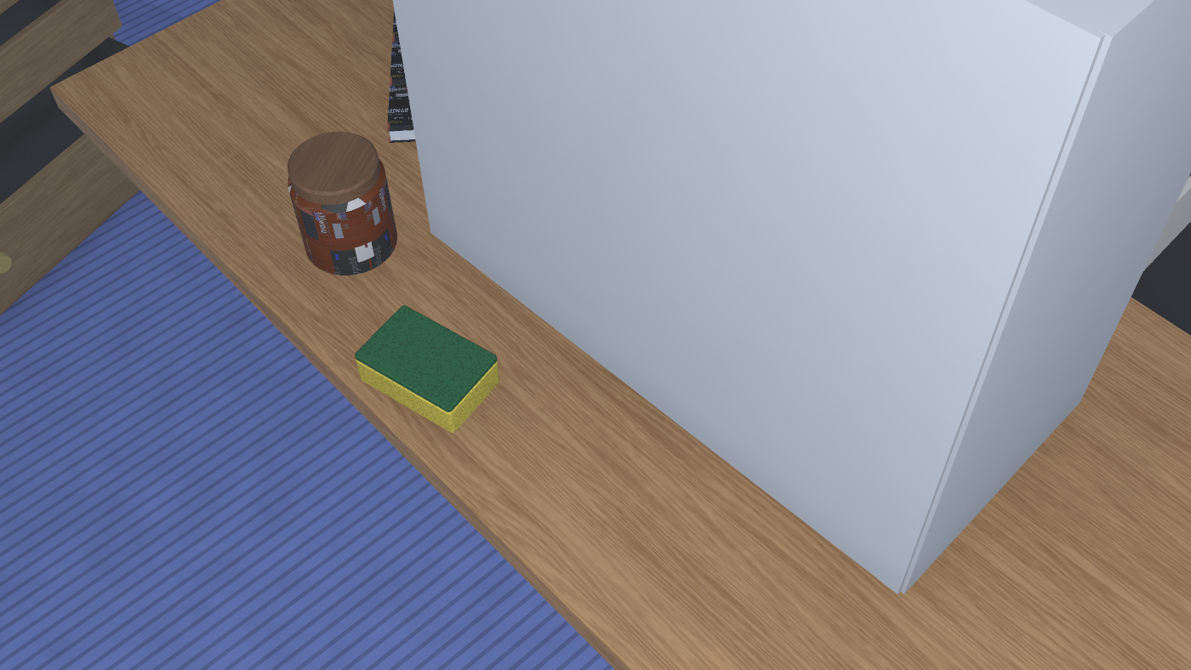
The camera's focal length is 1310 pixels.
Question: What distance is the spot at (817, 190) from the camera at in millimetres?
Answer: 742 millimeters.

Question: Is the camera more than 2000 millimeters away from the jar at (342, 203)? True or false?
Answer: False.

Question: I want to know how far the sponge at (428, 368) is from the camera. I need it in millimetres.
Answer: 1032 millimeters.

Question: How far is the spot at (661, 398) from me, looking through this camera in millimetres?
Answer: 1034 millimeters.

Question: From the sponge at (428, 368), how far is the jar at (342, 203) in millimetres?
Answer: 159 millimeters.

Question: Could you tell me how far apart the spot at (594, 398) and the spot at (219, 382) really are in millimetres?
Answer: 981 millimeters.

